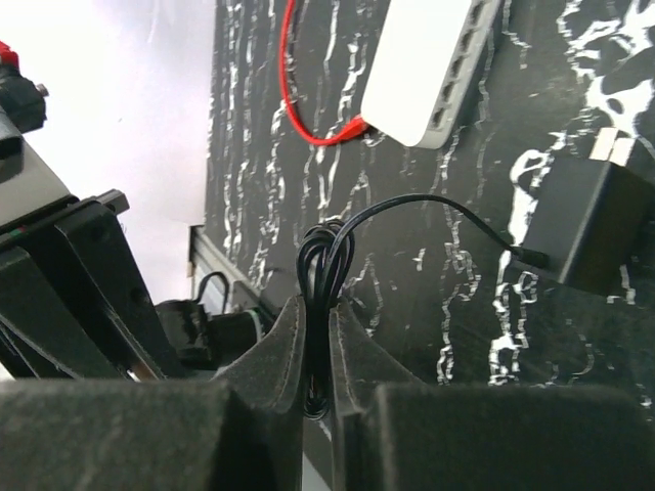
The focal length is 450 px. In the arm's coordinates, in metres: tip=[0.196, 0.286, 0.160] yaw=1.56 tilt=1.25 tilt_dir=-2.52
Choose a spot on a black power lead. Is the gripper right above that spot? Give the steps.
Black power lead: pixel (335, 244)
Spot straight below the gripper: (559, 283)
Gap right in the picture: about 0.020 m (as if seen from straight overhead; perspective puts the point's pixel left of the landing spot)
Gap up in the picture: about 0.019 m
Picture right, in the arm's axes = (cos(yaw), sin(yaw)) = (cos(1.56), sin(1.56)) = (0.011, 1.000)
Picture up, in the arm's axes = (-sin(yaw), cos(yaw)) = (-1.000, 0.011)
Move = gap right * picture right + gap up * picture up = 0.020 * (0.011, 1.000) + 0.019 * (-1.000, 0.011) = (-0.019, 0.020) m
Goal = tip + move = (0.196, 0.286) + (-0.019, 0.020) = (0.177, 0.306) m
Distance to move = sqrt((-0.019)^2 + 0.020^2) = 0.028 m
Lined up (within 0.02 m)? 0.028 >= 0.02, so no
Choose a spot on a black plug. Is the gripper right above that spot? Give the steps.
Black plug: pixel (594, 194)
Spot straight below the gripper: (559, 283)
Gap right in the picture: about 0.036 m
Gap up in the picture: about 0.039 m
Picture right, in the arm's axes = (cos(yaw), sin(yaw)) = (cos(1.56), sin(1.56)) = (0.011, 1.000)
Picture up, in the arm's axes = (-sin(yaw), cos(yaw)) = (-1.000, 0.011)
Move = gap right * picture right + gap up * picture up = 0.036 * (0.011, 1.000) + 0.039 * (-1.000, 0.011) = (-0.039, 0.036) m
Goal = tip + move = (0.196, 0.286) + (-0.039, 0.036) = (0.157, 0.322) m
Distance to move = sqrt((-0.039)^2 + 0.036^2) = 0.053 m
Lined up (within 0.02 m)? 0.053 >= 0.02, so no
